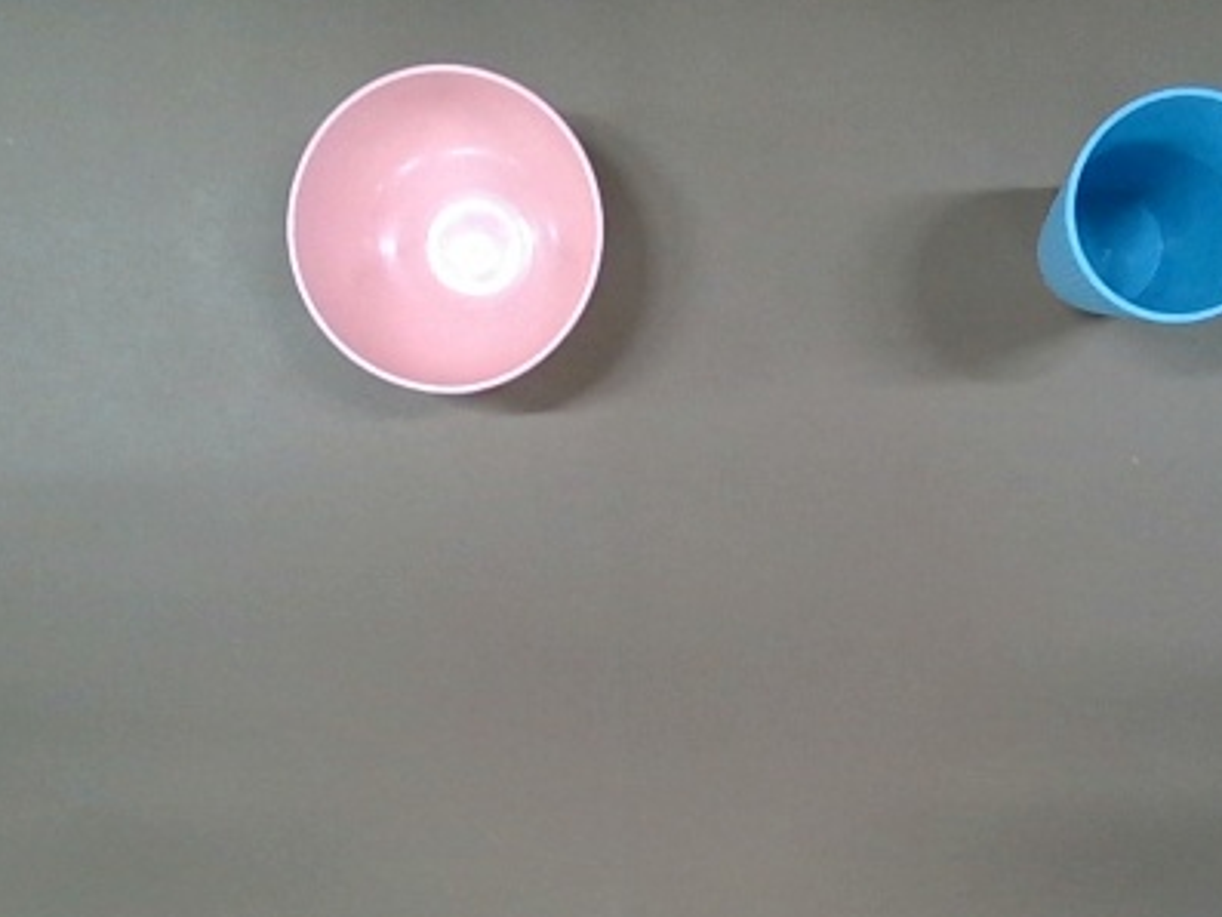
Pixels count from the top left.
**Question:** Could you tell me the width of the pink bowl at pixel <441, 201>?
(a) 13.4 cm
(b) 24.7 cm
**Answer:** a

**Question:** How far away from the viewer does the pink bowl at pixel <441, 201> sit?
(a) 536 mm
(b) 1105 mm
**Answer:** a

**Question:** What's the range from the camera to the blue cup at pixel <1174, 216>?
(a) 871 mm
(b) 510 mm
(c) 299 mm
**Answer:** b

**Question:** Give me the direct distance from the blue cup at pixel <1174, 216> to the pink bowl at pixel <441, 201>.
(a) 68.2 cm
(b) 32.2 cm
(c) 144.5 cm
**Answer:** b

